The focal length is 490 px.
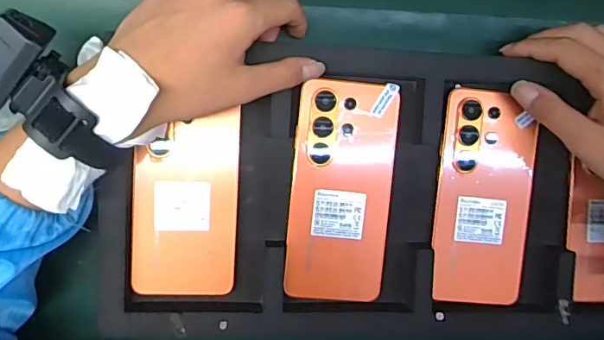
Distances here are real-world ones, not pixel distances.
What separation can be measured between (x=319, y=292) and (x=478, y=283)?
0.424 feet

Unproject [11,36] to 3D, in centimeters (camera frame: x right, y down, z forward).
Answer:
(-17.0, -7.8, 28.4)

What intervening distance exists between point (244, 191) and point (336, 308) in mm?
118

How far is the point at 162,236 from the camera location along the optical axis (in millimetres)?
369

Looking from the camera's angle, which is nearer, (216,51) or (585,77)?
(216,51)

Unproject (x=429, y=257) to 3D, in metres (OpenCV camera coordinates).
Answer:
(0.098, 0.068, 0.380)

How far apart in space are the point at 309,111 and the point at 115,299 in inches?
7.81

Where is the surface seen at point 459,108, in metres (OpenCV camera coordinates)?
(0.123, -0.048, 0.382)

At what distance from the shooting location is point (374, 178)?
1.253 ft

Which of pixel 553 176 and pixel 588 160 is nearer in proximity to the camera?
pixel 588 160

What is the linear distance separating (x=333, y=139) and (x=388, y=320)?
0.15 metres

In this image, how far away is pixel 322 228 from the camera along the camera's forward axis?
0.38 m

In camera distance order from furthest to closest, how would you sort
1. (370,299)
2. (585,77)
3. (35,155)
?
1. (370,299)
2. (585,77)
3. (35,155)

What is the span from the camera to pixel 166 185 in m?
0.37

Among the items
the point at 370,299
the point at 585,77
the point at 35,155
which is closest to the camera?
the point at 35,155

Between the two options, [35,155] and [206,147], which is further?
[206,147]

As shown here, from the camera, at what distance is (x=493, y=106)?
15.23 inches

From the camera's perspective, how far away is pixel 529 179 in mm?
393

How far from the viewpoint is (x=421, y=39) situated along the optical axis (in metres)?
0.38

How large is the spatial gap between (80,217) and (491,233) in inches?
12.21

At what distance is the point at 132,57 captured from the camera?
11.80 inches

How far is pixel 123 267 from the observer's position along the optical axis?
1.172ft

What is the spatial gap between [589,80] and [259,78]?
0.752ft
